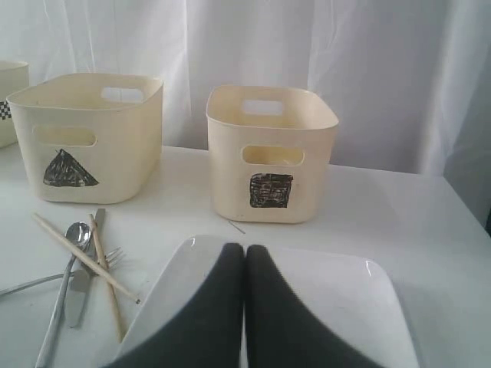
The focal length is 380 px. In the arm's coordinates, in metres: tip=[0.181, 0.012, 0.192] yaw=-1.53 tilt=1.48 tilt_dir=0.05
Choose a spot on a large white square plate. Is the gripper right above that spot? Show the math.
Large white square plate: pixel (337, 307)
Spot straight below the gripper: below the image
Offset right in the image ≈ 0.102 m
Offset up in the image ≈ 0.201 m
Image right, in the arm's axes = (cos(yaw), sin(yaw)) = (cos(-1.53), sin(-1.53)) = (0.041, -0.999)
Image up, in the arm's axes = (-sin(yaw), cos(yaw)) = (0.999, 0.041)
Move = offset right × image right + offset up × image up = 0.102 × (0.041, -0.999) + 0.201 × (0.999, 0.041) = (0.205, -0.094) m
Goal = tip + move = (0.181, 0.012) + (0.205, -0.094) = (0.386, -0.082) m
Distance to move = √(0.205² + (-0.094)²) = 0.226 m
Lined up (within 0.02 m)? 0.226 ≥ 0.02, so no
